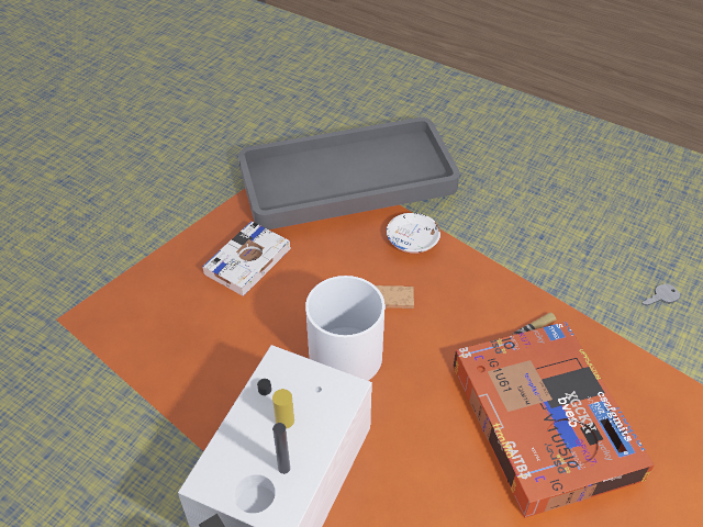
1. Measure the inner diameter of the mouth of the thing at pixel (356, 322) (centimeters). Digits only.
6
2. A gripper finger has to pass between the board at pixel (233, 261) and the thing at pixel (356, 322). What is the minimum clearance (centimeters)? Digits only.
9
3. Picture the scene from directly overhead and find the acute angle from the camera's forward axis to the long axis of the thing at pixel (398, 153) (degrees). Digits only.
75
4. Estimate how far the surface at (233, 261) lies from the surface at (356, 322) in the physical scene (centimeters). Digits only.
14
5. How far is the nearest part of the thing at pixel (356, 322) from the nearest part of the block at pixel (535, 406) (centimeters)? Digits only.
6
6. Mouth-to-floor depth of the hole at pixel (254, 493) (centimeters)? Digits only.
2
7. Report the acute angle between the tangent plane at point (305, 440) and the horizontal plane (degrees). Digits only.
0
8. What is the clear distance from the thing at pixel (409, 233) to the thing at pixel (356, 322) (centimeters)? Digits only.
10
